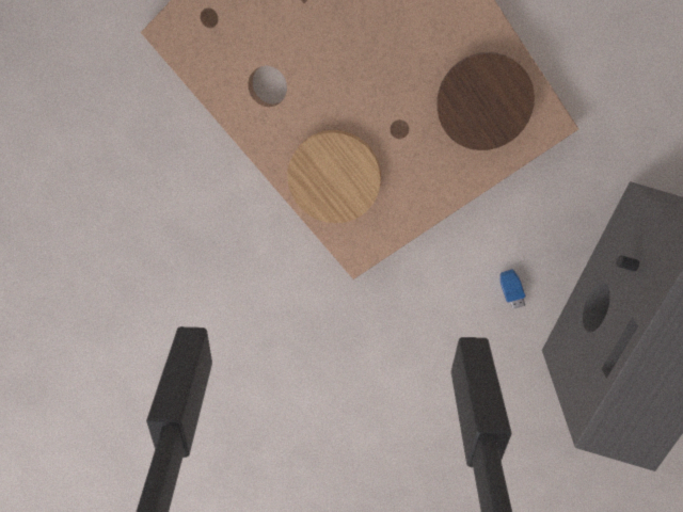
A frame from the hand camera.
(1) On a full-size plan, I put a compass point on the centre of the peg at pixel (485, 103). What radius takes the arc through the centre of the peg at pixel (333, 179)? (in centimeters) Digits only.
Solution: 8.8
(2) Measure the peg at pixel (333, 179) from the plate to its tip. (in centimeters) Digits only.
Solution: 0.7
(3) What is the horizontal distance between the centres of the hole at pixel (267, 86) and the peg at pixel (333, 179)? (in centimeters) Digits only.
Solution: 6.0
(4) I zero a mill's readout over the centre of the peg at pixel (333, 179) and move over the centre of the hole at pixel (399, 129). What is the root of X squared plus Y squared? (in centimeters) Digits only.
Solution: 4.4
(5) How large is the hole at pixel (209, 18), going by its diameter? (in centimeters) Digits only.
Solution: 1.0
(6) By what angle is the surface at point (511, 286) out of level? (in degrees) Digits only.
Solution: 3
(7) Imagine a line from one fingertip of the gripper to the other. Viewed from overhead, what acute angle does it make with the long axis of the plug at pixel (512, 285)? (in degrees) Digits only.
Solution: 64
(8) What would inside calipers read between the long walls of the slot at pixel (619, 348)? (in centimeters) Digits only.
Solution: 0.8
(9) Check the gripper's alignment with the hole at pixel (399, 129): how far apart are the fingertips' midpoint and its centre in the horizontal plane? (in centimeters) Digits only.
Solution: 2.5
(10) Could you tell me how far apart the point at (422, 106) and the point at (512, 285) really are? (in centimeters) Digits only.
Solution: 11.9
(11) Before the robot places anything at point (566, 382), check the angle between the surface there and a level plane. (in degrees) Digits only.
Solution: 90
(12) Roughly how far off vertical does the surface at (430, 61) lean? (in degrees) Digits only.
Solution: 90
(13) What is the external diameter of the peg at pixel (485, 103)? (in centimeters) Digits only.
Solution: 4.8
